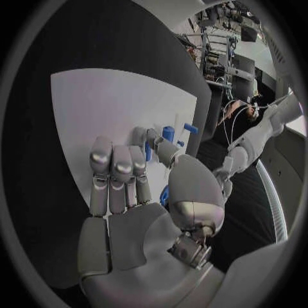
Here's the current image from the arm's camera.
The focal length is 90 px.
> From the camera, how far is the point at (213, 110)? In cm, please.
Its depth is about 104.2cm.
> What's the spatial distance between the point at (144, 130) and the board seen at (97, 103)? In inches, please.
It comes to 3.4in.
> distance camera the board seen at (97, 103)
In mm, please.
Its depth is about 80mm.
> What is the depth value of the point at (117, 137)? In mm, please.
I'd say 117mm.
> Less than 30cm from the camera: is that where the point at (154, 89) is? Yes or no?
yes
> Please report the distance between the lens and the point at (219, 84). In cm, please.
75.4cm or so.
